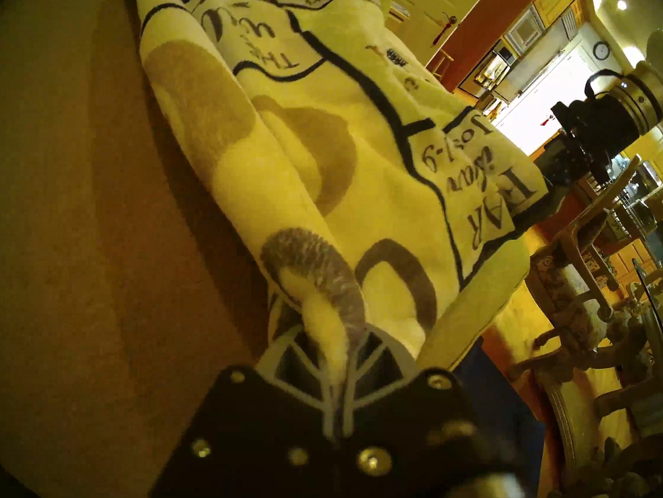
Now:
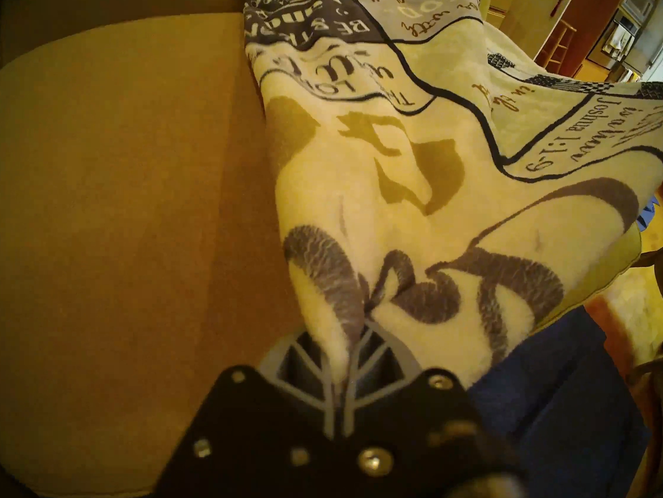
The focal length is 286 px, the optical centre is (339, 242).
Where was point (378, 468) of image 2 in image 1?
on the gripper
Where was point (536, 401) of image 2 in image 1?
hidden
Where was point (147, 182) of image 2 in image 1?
out of view
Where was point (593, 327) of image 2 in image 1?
hidden
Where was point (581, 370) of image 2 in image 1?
[463, 373]
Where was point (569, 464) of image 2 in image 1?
hidden
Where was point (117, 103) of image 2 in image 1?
out of view
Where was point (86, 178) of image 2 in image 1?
out of view
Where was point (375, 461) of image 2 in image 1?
on the gripper
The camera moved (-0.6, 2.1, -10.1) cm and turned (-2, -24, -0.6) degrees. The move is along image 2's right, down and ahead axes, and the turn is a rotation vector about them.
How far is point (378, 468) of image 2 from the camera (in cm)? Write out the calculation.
In image 1: it moves with the camera, so can't triangulate
Estimated depth ~ 5.2 cm
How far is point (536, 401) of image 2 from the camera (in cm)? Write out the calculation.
In image 1: hidden, so can't triangulate
Estimated depth ~ 88.5 cm
